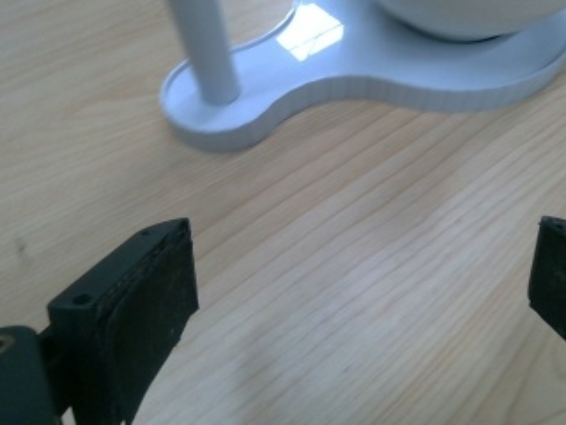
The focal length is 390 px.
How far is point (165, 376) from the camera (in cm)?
13.8
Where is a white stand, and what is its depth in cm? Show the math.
Position in the image: (340, 54)
Edges: (170, 75), (554, 75)
Apparent size = 554 - 170 = 384 px
Actual size ≈ 20.1 cm
Distance = focal length * actual size / apparent size = 390 * 20.1 / 384 = 20.4 cm
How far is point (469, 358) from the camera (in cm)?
14.0
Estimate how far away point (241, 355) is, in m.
0.14
